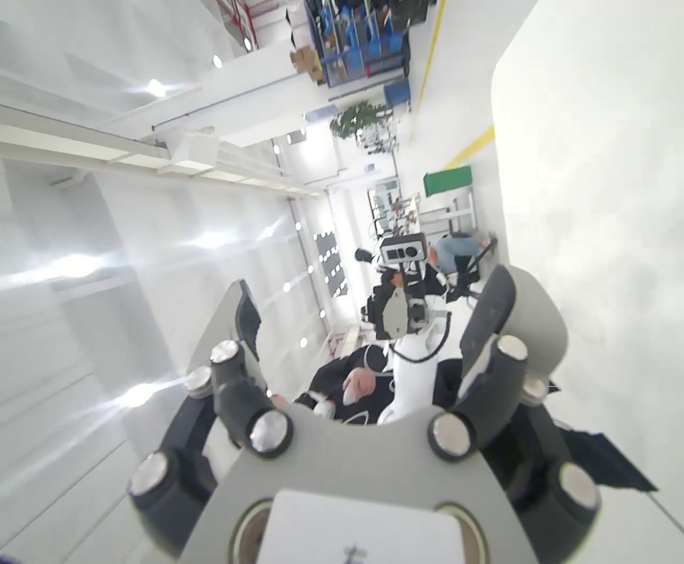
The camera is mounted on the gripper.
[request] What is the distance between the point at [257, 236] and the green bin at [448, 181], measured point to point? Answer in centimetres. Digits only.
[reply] 506
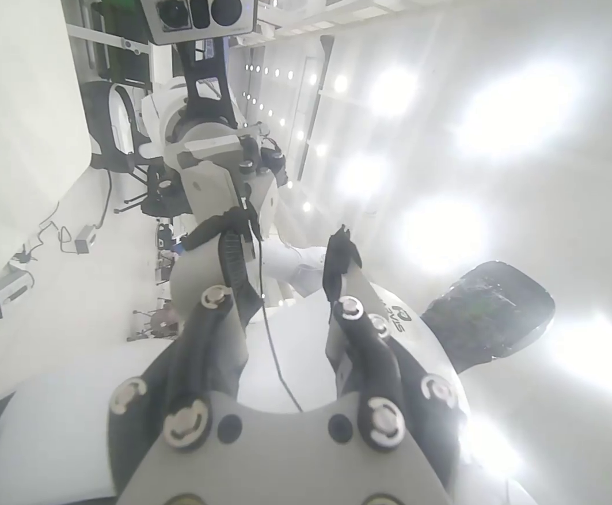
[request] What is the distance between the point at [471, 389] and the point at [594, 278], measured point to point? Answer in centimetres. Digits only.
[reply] 138
